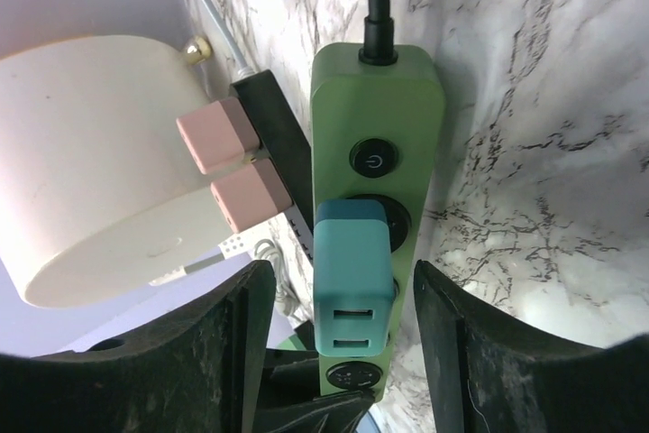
Operator: What's the distance from my viewpoint to the pink block near (217, 131)? Tell me briefly.
Robot: Somewhere near 0.273 m.
Operator: From this photo, how wide is the pink block near (217, 131)? Tell me briefly.
Robot: 0.046 m wide.
Operator: Tell me the distance between the green power strip near (377, 103) and the pink block near (217, 131). Tell me briefly.
Robot: Around 0.182 m.
Operator: Where along the depth axis is the green power strip near (377, 103), counting from the camera? Answer in a sentence.
Robot: That's 0.124 m.
